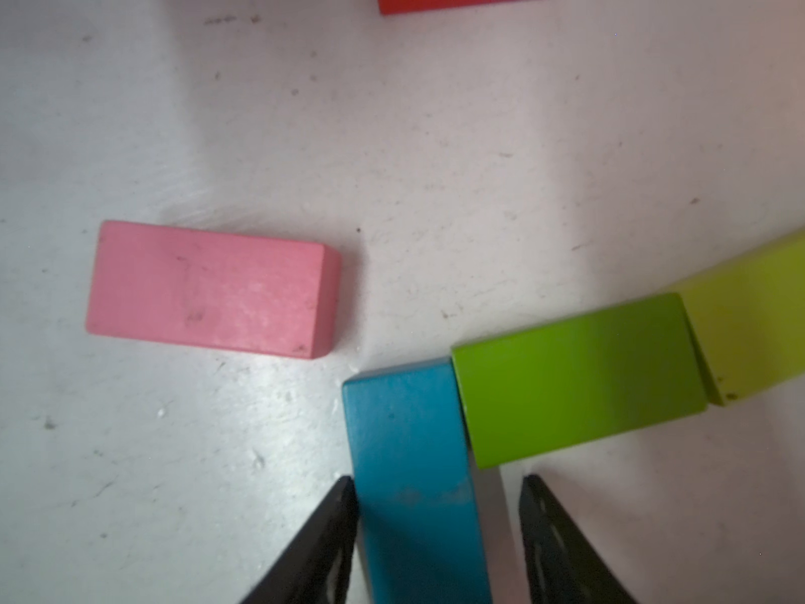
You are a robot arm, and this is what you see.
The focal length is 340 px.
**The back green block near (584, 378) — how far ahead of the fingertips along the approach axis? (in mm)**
6 mm

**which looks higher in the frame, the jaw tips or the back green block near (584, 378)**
the back green block near (584, 378)

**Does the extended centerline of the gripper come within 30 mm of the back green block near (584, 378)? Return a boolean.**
false

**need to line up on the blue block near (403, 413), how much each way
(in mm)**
left by 10 mm, up by 27 mm

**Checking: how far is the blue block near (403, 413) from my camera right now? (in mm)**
84 mm

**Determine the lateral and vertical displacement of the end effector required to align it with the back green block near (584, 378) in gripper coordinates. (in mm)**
right by 35 mm, up by 34 mm

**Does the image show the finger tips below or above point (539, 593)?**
above

